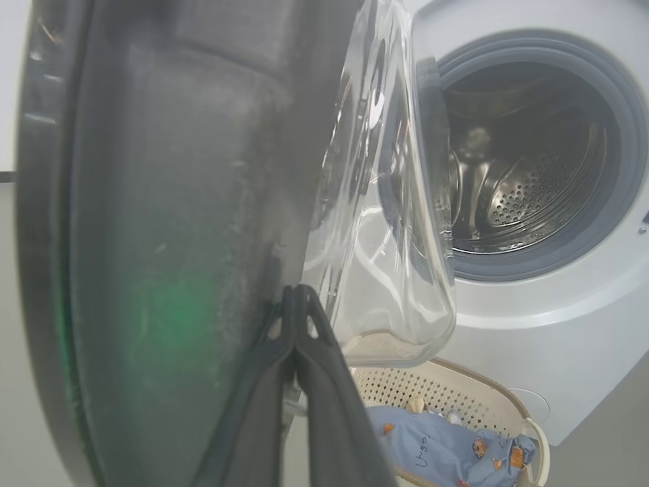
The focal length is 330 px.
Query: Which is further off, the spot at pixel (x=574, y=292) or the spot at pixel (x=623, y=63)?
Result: the spot at pixel (x=574, y=292)
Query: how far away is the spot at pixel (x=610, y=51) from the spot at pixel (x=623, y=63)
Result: 2.0 centimetres
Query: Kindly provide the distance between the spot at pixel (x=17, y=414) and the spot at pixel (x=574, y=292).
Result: 86.5 centimetres
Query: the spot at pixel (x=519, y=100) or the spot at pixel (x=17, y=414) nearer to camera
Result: the spot at pixel (x=519, y=100)
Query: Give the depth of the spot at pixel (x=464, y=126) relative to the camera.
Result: 46.3 centimetres
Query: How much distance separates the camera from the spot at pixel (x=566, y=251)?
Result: 47.0 centimetres
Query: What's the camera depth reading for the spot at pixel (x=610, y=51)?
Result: 36.0 centimetres
